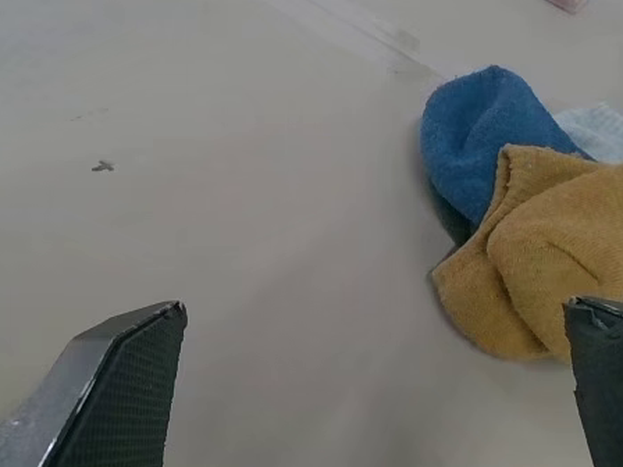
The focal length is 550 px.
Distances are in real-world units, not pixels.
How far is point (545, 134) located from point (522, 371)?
0.118 m

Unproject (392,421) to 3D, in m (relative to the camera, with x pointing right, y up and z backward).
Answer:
(0.028, -0.064, -0.183)

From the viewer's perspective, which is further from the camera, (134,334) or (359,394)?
(359,394)

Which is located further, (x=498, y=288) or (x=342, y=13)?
(x=342, y=13)

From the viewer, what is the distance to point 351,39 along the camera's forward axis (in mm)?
359

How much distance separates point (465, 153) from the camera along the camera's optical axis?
0.851 feet

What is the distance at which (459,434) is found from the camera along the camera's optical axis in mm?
185

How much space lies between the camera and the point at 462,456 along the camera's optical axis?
179 millimetres

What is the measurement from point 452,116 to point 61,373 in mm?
242

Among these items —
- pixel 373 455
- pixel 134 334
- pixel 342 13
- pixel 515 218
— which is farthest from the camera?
pixel 342 13

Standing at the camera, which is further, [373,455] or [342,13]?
[342,13]

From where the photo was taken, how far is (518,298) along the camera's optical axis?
0.207 m

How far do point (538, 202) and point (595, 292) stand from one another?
0.043 metres

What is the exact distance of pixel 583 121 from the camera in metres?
0.323

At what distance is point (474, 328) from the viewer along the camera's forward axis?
0.211m

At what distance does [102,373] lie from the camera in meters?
0.069

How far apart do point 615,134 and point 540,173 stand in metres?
0.116

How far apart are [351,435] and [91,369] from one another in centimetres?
12.4

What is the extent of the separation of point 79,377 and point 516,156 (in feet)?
0.694

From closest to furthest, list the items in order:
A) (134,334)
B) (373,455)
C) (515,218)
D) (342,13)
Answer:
(134,334) → (373,455) → (515,218) → (342,13)

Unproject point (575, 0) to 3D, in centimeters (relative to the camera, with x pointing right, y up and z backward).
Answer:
(22.8, 20.1, -47.6)

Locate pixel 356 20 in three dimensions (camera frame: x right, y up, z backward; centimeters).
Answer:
(3.1, 14.4, -37.9)

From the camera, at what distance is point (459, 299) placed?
21.4cm
